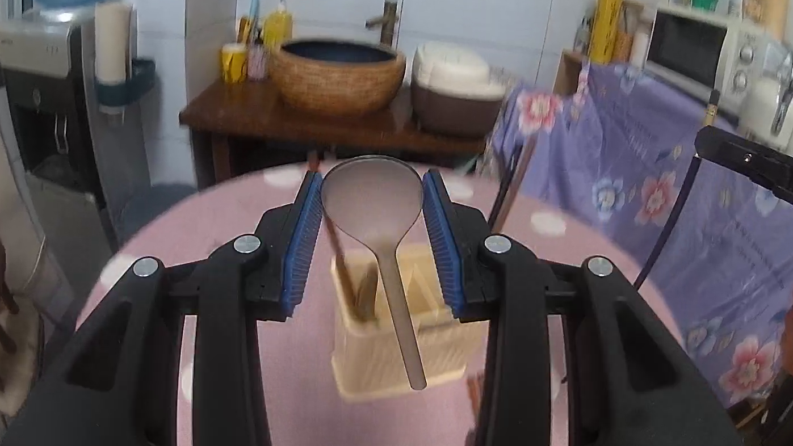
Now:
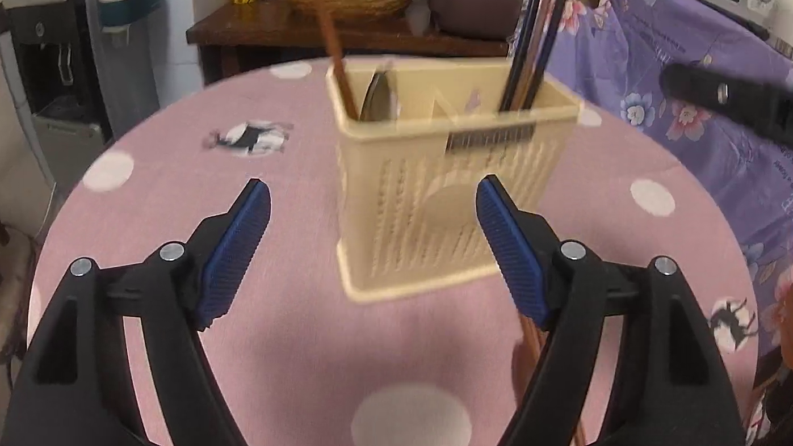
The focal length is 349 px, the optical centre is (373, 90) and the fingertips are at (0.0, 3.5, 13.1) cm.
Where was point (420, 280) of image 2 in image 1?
[398, 387]
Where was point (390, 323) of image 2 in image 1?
[374, 416]
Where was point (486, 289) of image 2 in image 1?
[449, 392]
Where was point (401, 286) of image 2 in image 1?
[383, 390]
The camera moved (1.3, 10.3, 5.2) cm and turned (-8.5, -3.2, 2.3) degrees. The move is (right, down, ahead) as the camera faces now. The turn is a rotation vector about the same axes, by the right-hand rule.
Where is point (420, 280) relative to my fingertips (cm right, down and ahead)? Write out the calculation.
Match in image 1: (398, 387)
Lens distortion: too large to triangulate
Depth by eye ≈ 22.5 cm
Right of the camera ≈ 3.5 cm
Down from the camera ≈ 13.8 cm
Offset = (right, down, depth) − fingertips = (3.5, 13.8, 22.5) − (0.0, 3.5, 13.1) = (3.5, 10.3, 9.4) cm
Between the fingers? no
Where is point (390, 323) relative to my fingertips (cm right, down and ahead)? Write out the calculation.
Match in image 1: (374, 416)
Lens distortion: too large to triangulate
Depth by eye ≈ 20.3 cm
Right of the camera ≈ 1.2 cm
Down from the camera ≈ 16.2 cm
Offset = (right, down, depth) − fingertips = (1.2, 16.2, 20.3) − (0.0, 3.5, 13.1) = (1.2, 12.7, 7.2) cm
Between the fingers? no
